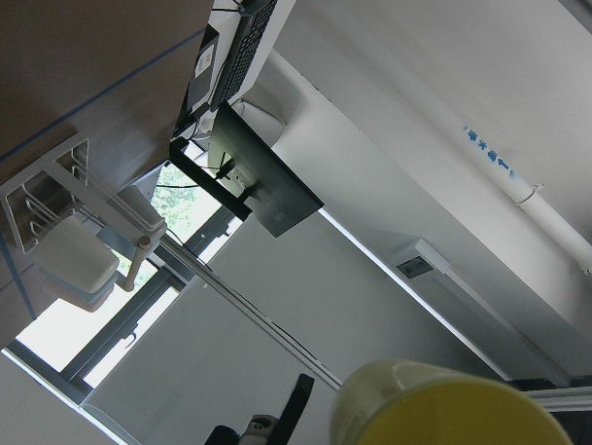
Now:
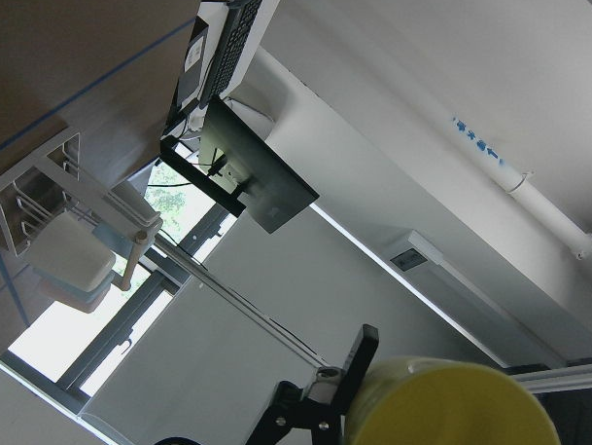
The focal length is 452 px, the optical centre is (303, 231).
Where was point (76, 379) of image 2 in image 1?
[80, 370]
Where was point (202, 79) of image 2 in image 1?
[213, 84]
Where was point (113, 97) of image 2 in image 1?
[123, 104]
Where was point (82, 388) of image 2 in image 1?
[85, 379]
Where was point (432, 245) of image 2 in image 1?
[438, 254]
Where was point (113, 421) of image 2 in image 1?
[114, 414]
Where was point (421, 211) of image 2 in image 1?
[429, 220]
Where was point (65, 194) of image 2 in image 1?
[73, 196]
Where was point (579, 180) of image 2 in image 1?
[590, 195]
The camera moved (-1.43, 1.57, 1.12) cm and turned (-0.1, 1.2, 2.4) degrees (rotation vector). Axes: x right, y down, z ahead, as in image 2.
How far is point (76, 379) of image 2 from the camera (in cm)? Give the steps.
In image 1: (80, 370)
Lens distortion: small
Corrected for the turn = (80, 370) rotated by (0.1, -1.2, -2.4) degrees = (74, 380)
Parallax in x = 74 - 76 = -2 px, too small to triangulate
Depth ~ 232.5 cm
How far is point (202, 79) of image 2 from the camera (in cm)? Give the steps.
In image 1: (213, 84)
Lens distortion: small
Corrected for the turn = (213, 84) rotated by (0.1, -1.2, -2.4) degrees = (197, 87)
Parallax in y = 87 - 79 = 8 px, too small to triangulate
Depth ~ 129.4 cm
